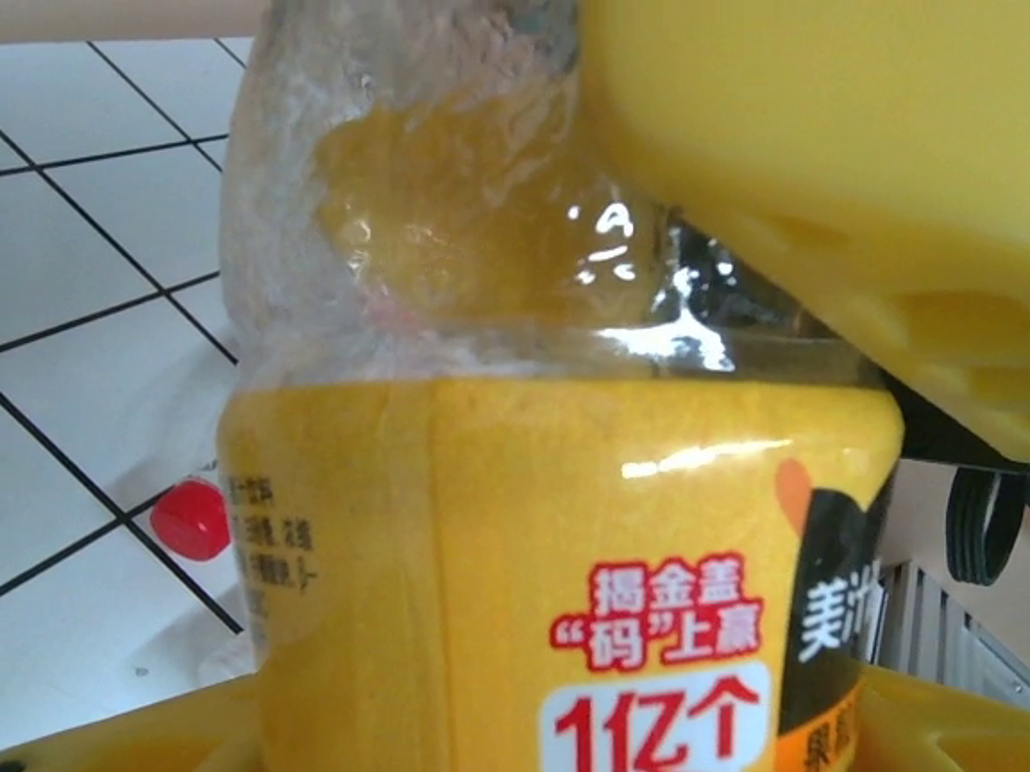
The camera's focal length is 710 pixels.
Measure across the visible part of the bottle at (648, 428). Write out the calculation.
Real size ≈ 5.4 cm
Edge pixels: (220, 428), (900, 428)
Size in pixels = 900 - 220 = 680 px
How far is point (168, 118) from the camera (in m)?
0.47
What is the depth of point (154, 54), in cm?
49.4
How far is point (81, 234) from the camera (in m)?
0.38
